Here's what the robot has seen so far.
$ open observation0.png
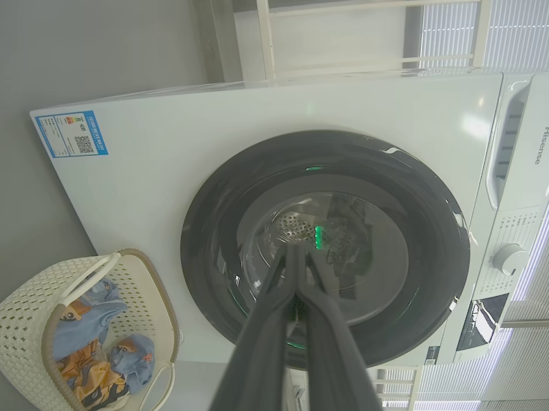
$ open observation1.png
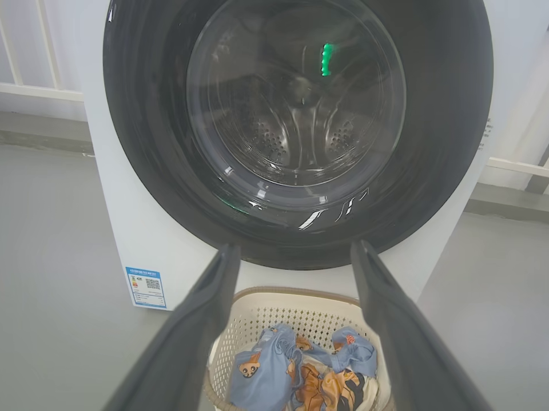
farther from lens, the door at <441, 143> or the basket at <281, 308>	The basket
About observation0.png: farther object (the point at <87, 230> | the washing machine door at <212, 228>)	The point at <87, 230>
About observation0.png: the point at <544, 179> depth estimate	0.38 m
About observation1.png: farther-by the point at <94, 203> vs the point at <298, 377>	0.54 m
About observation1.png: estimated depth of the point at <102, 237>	0.88 m
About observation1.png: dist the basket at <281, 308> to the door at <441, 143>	0.42 m
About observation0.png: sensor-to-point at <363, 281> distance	0.53 m
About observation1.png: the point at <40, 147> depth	1.39 m
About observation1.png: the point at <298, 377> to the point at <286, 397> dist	0.05 m
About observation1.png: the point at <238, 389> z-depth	0.46 m
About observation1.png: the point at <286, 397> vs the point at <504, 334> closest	The point at <286, 397>
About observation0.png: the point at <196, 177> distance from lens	0.47 m
